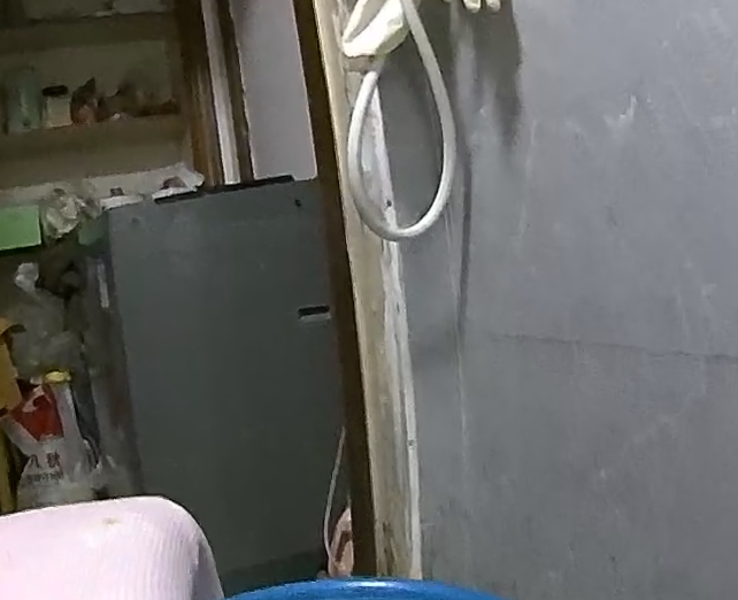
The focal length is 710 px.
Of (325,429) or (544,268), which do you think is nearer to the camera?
(544,268)

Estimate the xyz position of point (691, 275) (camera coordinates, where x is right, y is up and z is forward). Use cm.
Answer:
(33.0, 3.9, 67.2)

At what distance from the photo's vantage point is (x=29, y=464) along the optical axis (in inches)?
63.26

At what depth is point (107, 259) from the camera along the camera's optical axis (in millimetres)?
1239

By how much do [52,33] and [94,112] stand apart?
0.317 metres

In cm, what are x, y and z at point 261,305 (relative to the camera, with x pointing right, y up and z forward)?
(-20.5, -0.9, 135.1)

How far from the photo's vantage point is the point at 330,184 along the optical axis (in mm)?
1122

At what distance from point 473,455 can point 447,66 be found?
589 millimetres

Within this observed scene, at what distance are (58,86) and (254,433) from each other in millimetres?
1406

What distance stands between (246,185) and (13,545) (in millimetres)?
1021

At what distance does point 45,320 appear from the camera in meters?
1.733

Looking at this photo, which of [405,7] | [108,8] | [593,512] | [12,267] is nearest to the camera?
[593,512]

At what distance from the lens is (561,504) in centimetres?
88.1

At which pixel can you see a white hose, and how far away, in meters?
(405, 145), 1.058 meters

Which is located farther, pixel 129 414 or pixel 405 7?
pixel 129 414

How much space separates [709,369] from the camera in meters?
0.653

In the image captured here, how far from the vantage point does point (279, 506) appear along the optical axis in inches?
53.24

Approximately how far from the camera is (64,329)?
1741 millimetres
